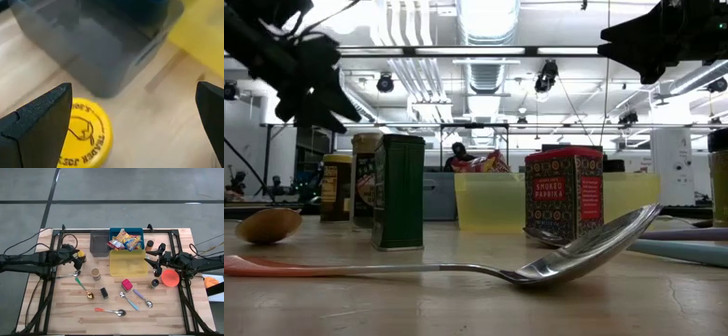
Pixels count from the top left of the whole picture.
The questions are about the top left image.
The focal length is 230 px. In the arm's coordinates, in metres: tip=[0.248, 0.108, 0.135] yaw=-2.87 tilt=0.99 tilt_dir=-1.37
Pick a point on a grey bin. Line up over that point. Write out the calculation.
Grey bin: pixel (91, 43)
Going straight down, the gripper lands at: (109, 158)
Error right in the image ≈ -0.027 m
Error up in the image ≈ 0.147 m
Image right, in the arm's axes = (cos(yaw), sin(yaw)) = (cos(-2.87), sin(-2.87)) = (-0.963, -0.268)
Image up, in the arm's axes = (-sin(yaw), cos(yaw)) = (0.268, -0.963)
Move = error right * image right + error up * image up = -0.027 * (-0.963, -0.268) + 0.147 * (0.268, -0.963) = (0.065, -0.134) m
New position = tip + move = (0.248, 0.108) + (0.065, -0.134) = (0.313, -0.026) m
Length of the move = sqrt(0.065^2 + (-0.134)^2) = 0.149 m
Lined up before moving (within 0.02 m)? 0.149 >= 0.02, so no
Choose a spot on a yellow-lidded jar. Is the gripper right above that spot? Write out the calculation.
Yellow-lidded jar: pixel (84, 137)
Going straight down, the gripper lands at: (109, 158)
Error right in the image ≈ -0.024 m
Error up in the image ≈ -0.010 m (measured in the arm's xy plane; from this camera angle, the point appears above the landing spot)
Image right, in the arm's axes = (cos(yaw), sin(yaw)) = (cos(-2.87), sin(-2.87)) = (-0.963, -0.268)
Image up, in the arm's axes = (-sin(yaw), cos(yaw)) = (0.268, -0.963)
Move = error right * image right + error up * image up = -0.024 * (-0.963, -0.268) + (-0.010) * (0.268, -0.963) = (0.020, 0.016) m
New position = tip + move = (0.248, 0.108) + (0.020, 0.016) = (0.268, 0.124) m
Length of the move = sqrt(0.020^2 + 0.016^2) = 0.026 m
Lined up (within 0.02 m)? 0.026 >= 0.02, so no
